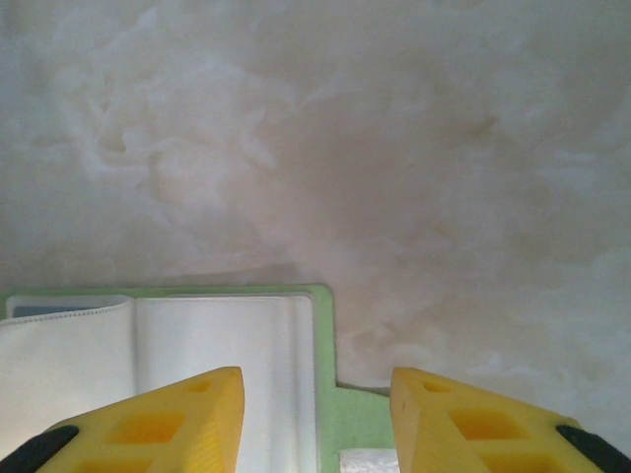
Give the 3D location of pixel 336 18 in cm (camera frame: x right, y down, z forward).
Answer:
(0.8, -8.9, 15.4)

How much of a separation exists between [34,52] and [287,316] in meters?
0.172

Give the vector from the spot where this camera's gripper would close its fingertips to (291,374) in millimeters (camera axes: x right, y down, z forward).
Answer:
(-10, 17, 59)

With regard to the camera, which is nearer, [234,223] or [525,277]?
[525,277]

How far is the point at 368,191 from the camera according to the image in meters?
0.151

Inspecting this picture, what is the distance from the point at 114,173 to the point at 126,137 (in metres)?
0.017

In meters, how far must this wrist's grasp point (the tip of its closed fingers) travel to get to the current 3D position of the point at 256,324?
0.064

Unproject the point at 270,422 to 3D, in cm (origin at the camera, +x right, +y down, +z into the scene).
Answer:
(-1.7, 7.0, 15.0)

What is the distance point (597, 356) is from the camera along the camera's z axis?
0.445ft

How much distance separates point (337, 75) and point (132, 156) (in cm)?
9.6

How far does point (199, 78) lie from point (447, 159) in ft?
0.355

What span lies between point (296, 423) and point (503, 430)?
0.320 ft

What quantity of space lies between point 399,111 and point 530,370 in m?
0.107

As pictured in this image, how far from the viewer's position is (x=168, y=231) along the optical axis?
0.167 metres

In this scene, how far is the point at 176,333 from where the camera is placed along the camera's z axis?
0.512ft

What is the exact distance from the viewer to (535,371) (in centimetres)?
13.9

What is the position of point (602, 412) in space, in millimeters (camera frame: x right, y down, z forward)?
(101, 60, 135)

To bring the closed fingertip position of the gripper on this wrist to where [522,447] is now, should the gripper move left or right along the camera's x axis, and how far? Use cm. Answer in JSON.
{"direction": "right", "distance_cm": 3.1}

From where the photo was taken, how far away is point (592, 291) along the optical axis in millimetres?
136

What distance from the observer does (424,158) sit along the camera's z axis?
0.483 feet

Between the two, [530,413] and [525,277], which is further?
[525,277]

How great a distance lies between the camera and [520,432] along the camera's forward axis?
0.064 metres

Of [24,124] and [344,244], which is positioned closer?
[344,244]

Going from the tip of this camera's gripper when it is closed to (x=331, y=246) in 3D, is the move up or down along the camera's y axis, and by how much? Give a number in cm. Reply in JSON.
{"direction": "up", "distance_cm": 3.3}

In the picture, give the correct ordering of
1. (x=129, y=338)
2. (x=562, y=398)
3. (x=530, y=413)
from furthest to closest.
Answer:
1. (x=129, y=338)
2. (x=562, y=398)
3. (x=530, y=413)

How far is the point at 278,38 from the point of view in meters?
0.158

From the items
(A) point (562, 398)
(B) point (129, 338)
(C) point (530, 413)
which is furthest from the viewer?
(B) point (129, 338)
